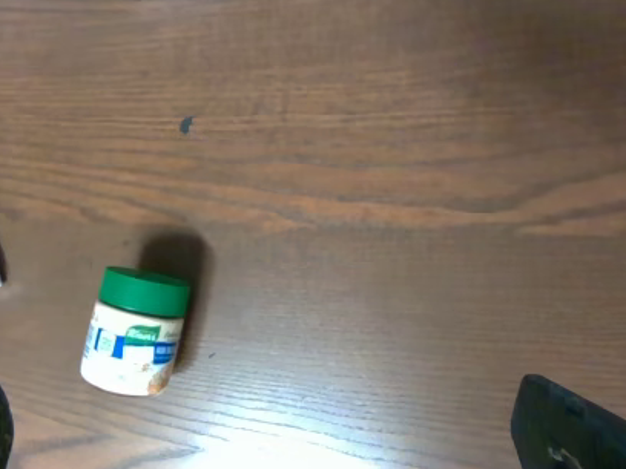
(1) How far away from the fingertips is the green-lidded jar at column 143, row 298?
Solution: 26.6 cm
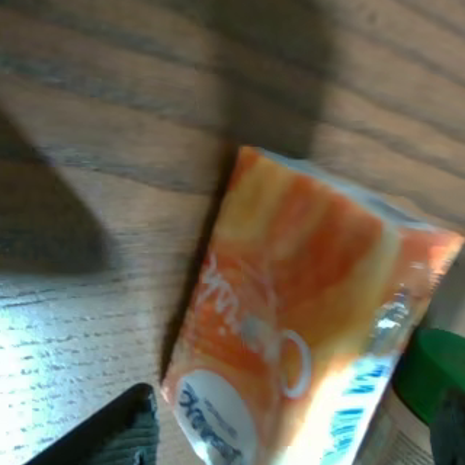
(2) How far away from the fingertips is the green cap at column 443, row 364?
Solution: 11.2 cm
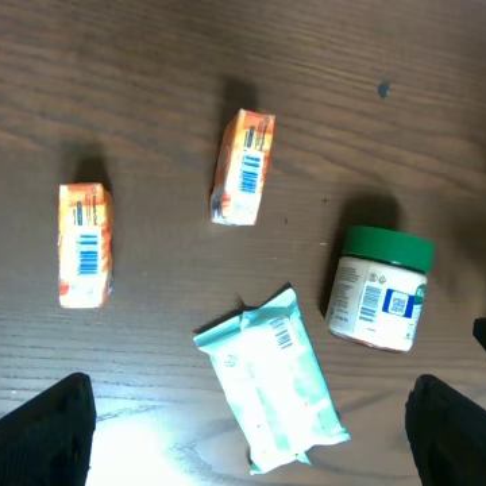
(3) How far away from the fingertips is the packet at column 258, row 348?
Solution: 23.7 cm
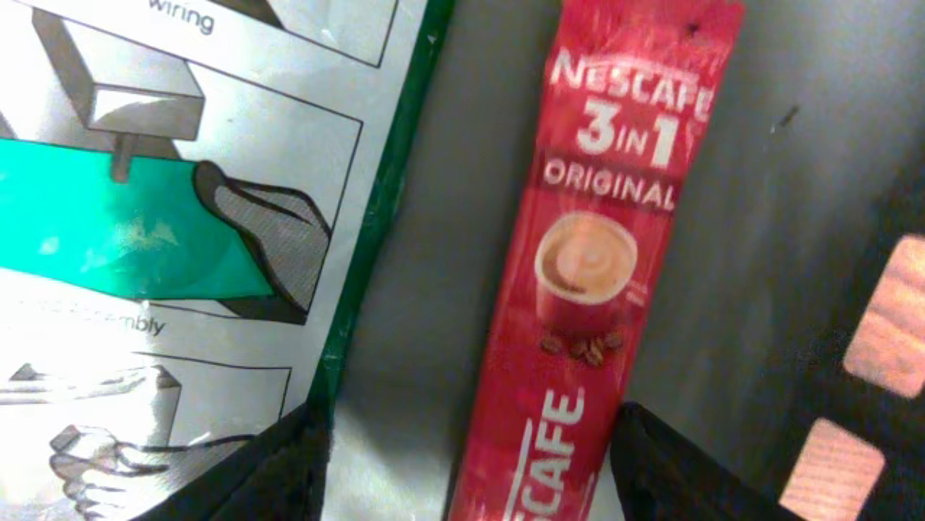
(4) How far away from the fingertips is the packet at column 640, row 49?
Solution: 7.7 cm
